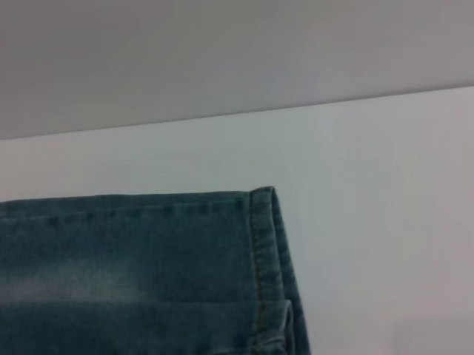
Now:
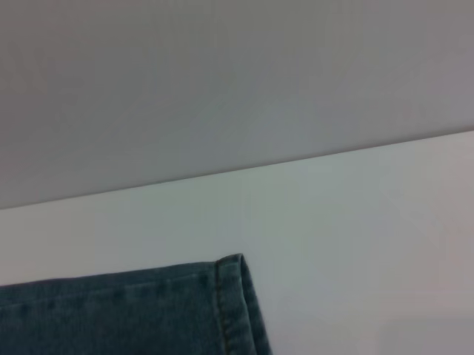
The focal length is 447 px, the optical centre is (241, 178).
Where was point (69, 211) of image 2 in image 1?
[126, 143]
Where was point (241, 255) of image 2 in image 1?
[273, 187]
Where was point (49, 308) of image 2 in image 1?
[110, 215]
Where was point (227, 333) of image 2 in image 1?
[255, 245]
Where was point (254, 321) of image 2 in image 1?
[279, 238]
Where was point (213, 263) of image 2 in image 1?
[248, 192]
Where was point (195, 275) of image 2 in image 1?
[233, 200]
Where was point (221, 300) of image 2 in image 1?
[253, 221]
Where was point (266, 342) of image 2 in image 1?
[289, 254]
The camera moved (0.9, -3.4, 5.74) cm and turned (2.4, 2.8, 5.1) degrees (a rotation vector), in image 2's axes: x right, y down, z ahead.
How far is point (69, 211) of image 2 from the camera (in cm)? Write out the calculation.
Same point in image 1: (126, 143)
Lens distortion: small
Without the rotation = (126, 143) rotated by (-2.4, -2.8, -5.1) degrees = (101, 173)
Parallax in y = 173 - 211 = -38 px
Pixels from centre = 173 - 178 = -5 px
Depth = (focal length * move down - pixels from centre * move ahead) / parallax = (447 * (-3.4) - (-5) * 5.74) / (-38) = (-1519.8 - (-28.7)) / (-38) = -1491.1 / (-38) = 39.2 cm
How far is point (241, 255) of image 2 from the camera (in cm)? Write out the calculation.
Same point in image 1: (273, 187)
Lens distortion: small
Without the rotation = (273, 187) rotated by (-2.4, -2.8, -5.1) degrees = (253, 204)
Parallax in y = 204 - 255 = -51 px
Pixels from centre = 204 - 178 = 26 px
Depth = (focal length * move down - pixels from centre * move ahead) / parallax = (447 * (-3.4) - 26 * 5.74) / (-51) = (-1519.8 - 149.24) / (-51) = -1669.04 / (-51) = 32.7 cm
